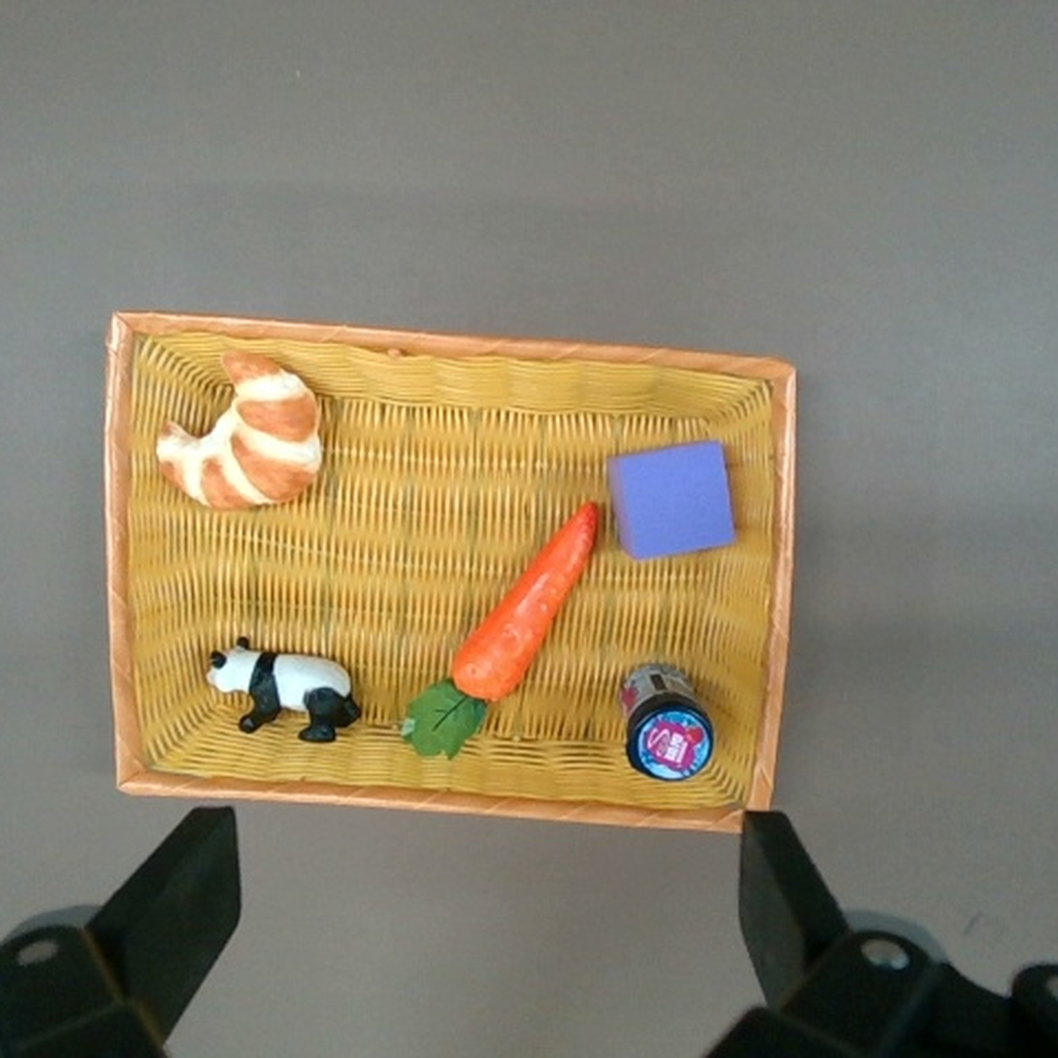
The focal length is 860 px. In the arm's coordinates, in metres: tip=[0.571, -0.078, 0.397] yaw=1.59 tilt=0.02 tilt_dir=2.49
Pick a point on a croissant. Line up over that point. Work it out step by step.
Croissant: pixel (258, 457)
Going straight down, the gripper lands at: (518, 598)
Offset right in the picture: about -0.150 m
Offset up in the picture: about 0.090 m
Picture right, in the arm's axes = (cos(yaw), sin(yaw)) = (cos(1.59), sin(1.59)) = (-0.019, 1.000)
Picture up, in the arm's axes = (-sin(yaw), cos(yaw)) = (-1.000, -0.019)
Move = offset right * picture right + offset up * picture up = -0.150 * (-0.019, 1.000) + 0.090 * (-1.000, -0.019) = (-0.087, -0.152) m
Goal = tip + move = (0.571, -0.078) + (-0.087, -0.152) = (0.484, -0.230) m
Distance to move = sqrt((-0.087)^2 + (-0.152)^2) = 0.175 m
Lined up already (within 0.02 m)? 0.175 >= 0.02, so no
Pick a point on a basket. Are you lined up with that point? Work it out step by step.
Basket: pixel (463, 441)
Going straight down, the gripper lands at: (518, 598)
Offset right in the picture: about -0.033 m
Offset up in the picture: about 0.098 m
Picture right, in the arm's axes = (cos(yaw), sin(yaw)) = (cos(1.59), sin(1.59)) = (-0.019, 1.000)
Picture up, in the arm's axes = (-sin(yaw), cos(yaw)) = (-1.000, -0.019)
Move = offset right * picture right + offset up * picture up = -0.033 * (-0.019, 1.000) + 0.098 * (-1.000, -0.019) = (-0.097, -0.035) m
Goal = tip + move = (0.571, -0.078) + (-0.097, -0.035) = (0.474, -0.113) m
Distance to move = sqrt((-0.097)^2 + (-0.035)^2) = 0.103 m
Lined up (within 0.02 m)? 0.103 >= 0.02, so no
